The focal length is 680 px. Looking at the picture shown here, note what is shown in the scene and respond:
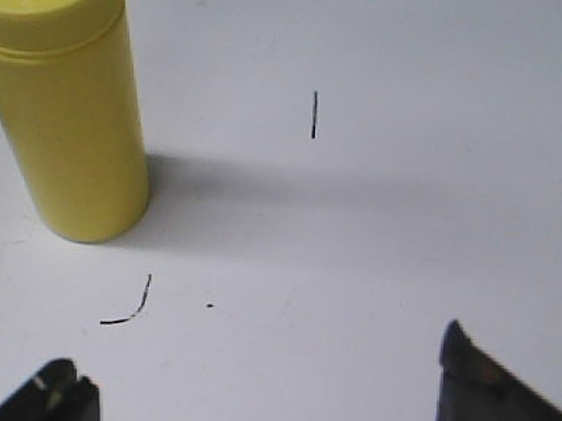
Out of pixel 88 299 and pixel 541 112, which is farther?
pixel 541 112

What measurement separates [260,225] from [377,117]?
0.360 ft

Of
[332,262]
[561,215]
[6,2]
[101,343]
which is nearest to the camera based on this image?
[6,2]

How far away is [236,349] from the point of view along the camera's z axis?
348mm

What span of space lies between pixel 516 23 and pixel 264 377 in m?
0.312

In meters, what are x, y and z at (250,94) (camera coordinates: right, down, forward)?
(-0.020, -0.074, 0.437)

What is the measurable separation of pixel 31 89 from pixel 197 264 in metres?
0.141

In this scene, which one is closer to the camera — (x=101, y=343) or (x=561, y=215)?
(x=101, y=343)

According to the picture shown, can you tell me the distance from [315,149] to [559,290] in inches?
6.19

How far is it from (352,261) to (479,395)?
285 millimetres

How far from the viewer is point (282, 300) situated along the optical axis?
365 mm

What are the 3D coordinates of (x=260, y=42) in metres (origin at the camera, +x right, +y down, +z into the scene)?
(-0.014, -0.112, 0.461)

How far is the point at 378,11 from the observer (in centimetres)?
48.6

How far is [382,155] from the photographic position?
1.382 feet

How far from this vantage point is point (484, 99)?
0.452 meters

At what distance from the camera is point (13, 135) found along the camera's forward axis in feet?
0.978

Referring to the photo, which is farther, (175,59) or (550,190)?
(175,59)

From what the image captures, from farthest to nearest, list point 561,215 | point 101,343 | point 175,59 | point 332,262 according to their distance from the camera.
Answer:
point 175,59 → point 561,215 → point 332,262 → point 101,343

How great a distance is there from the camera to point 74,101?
27.4 centimetres

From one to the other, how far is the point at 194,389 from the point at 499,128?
0.250 meters

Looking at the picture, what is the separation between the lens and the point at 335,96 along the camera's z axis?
0.442m

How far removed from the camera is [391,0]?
19.39 inches

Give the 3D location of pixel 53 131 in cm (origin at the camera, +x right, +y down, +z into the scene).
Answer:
(-9.6, -3.3, 28.7)
